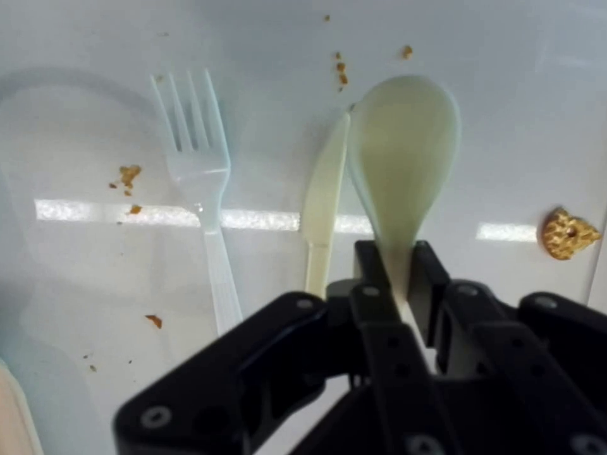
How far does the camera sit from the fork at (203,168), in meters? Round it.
0.20 m
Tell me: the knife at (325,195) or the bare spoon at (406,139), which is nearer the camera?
The bare spoon
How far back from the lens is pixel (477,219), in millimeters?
247 mm
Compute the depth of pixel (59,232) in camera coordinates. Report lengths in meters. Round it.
0.21 m
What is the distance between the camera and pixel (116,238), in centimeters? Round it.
21 cm
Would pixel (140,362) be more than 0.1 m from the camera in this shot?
Yes
